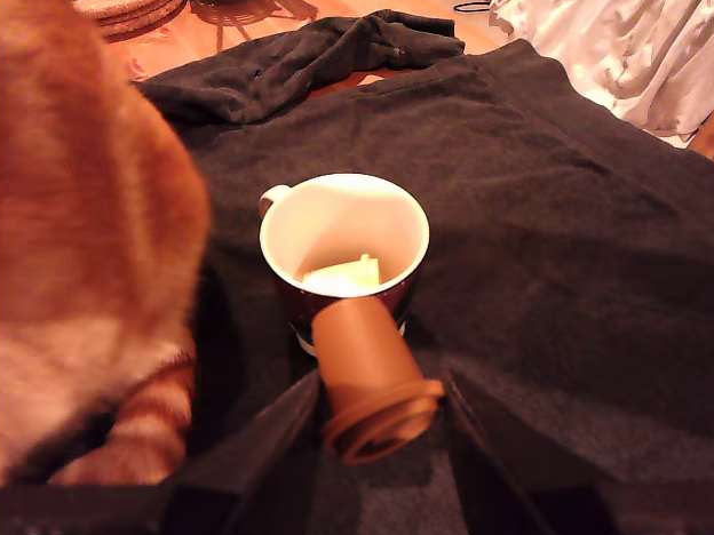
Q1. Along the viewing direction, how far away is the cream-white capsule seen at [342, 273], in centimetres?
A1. Approximately 27.5 cm.

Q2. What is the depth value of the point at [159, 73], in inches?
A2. Looks like 18.4 in.

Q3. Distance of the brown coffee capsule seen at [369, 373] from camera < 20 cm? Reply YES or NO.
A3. YES

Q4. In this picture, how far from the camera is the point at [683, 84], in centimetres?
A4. It's 49.8 cm away.

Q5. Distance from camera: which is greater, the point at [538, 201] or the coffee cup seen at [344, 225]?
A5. The point at [538, 201].

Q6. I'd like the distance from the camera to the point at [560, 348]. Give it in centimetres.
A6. Depth: 29.3 cm.

